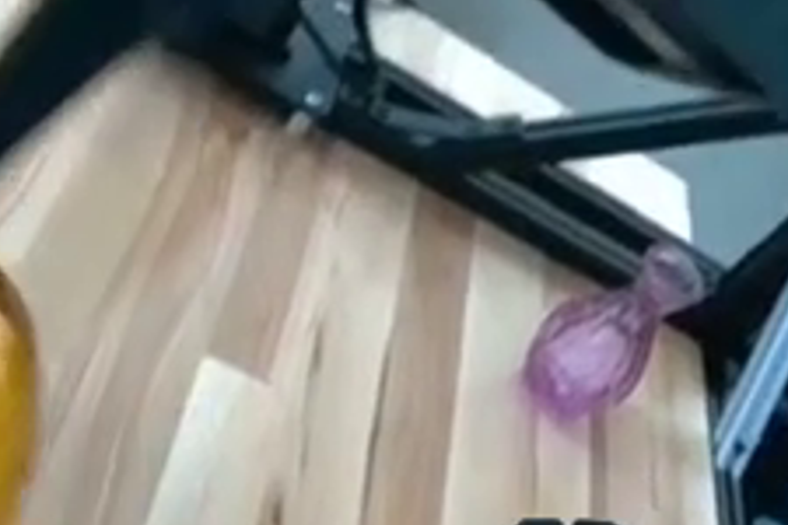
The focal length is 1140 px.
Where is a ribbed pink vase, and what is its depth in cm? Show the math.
Location: (597, 330)
Edges: (538, 405), (689, 254)
Size in the image = √((689 − 538)² + (405 − 254)²) = 214 px
Physical size ≈ 11.9 cm
Distance = focal length × physical size / size in the image = 1140 × 11.9 / 214 = 63.4 cm
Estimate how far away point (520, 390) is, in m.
0.639
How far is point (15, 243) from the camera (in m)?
0.495
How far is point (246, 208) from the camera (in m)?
0.594
